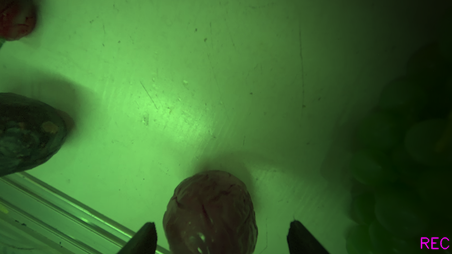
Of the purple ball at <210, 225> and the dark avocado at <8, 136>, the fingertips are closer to the purple ball.
